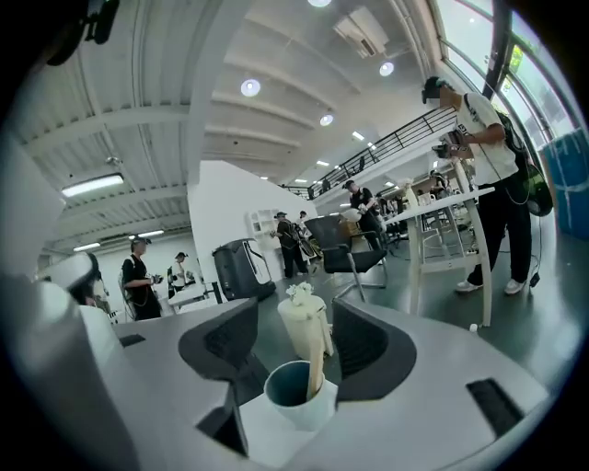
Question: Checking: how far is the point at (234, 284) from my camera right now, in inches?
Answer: 74.2 inches

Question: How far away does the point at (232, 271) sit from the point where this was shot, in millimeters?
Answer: 1901 millimeters

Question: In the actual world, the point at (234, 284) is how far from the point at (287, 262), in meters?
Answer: 1.384 meters

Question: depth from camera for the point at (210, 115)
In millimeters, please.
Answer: 3599 millimeters

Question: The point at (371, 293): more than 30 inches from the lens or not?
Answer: yes

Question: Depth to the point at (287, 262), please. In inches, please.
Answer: 120.4 inches

